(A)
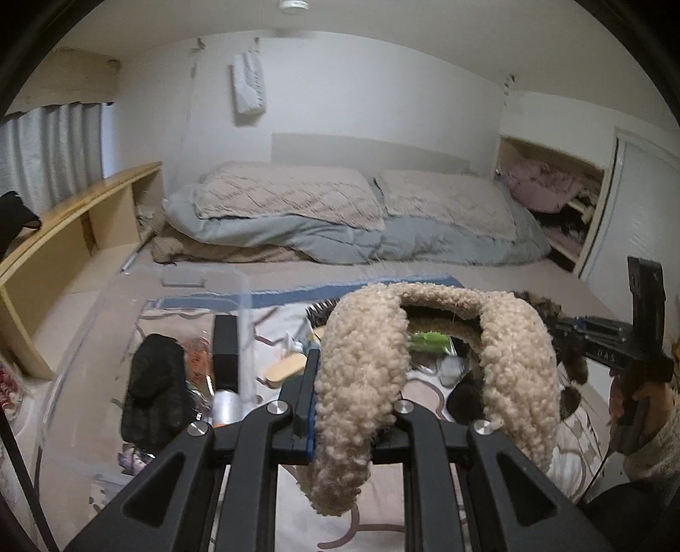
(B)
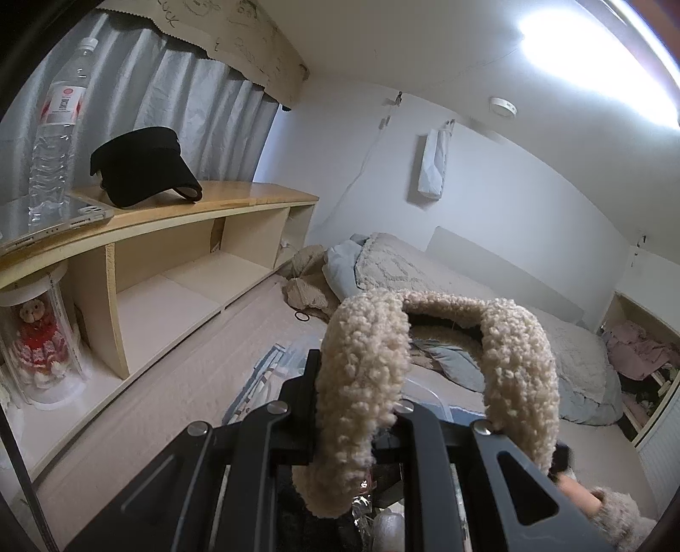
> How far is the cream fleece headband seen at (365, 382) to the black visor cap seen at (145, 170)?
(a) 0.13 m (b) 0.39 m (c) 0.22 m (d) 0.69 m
(b) 0.39 m
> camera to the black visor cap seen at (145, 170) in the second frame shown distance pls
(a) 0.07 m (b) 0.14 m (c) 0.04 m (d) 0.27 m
(d) 0.27 m
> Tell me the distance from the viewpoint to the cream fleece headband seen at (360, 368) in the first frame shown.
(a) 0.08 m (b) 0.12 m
(a) 0.08 m
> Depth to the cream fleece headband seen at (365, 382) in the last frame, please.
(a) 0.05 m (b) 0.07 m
(b) 0.07 m
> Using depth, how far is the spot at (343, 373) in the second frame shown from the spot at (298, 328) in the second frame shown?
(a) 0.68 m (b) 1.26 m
(a) 0.68 m
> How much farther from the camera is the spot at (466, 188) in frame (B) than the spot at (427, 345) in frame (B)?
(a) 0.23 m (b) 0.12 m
(a) 0.23 m
